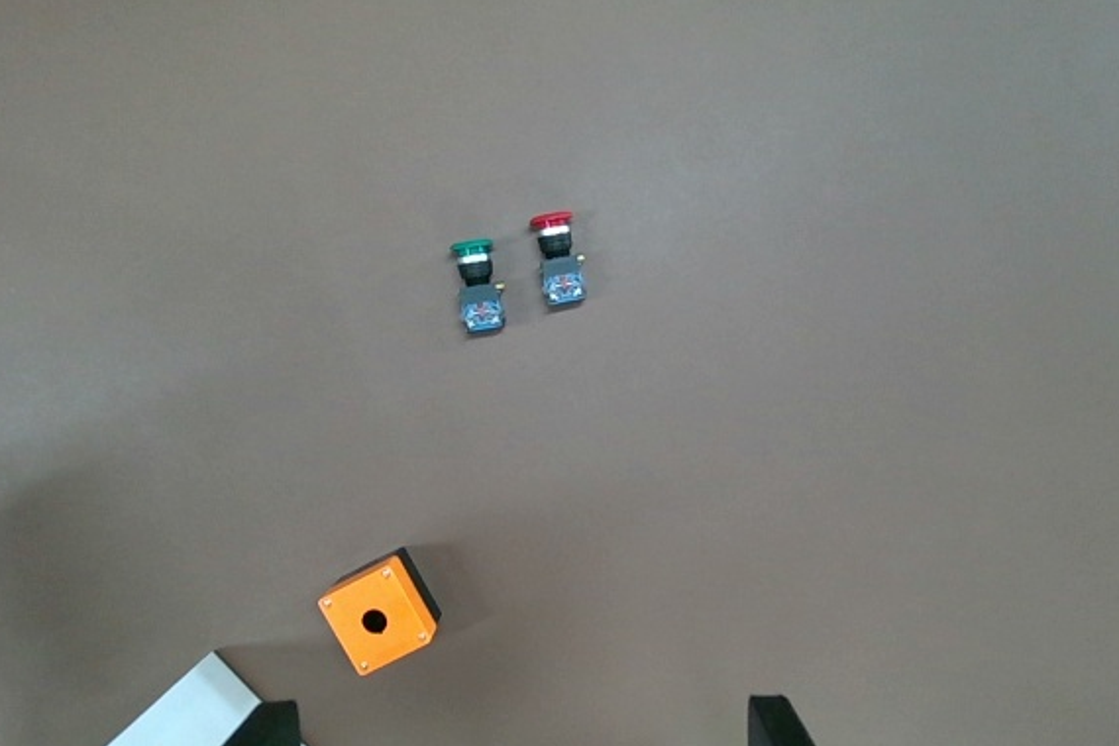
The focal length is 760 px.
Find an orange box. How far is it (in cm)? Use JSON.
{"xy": [381, 609], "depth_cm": 65.5}
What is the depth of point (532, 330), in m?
0.689
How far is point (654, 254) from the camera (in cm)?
68.1
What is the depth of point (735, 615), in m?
0.727
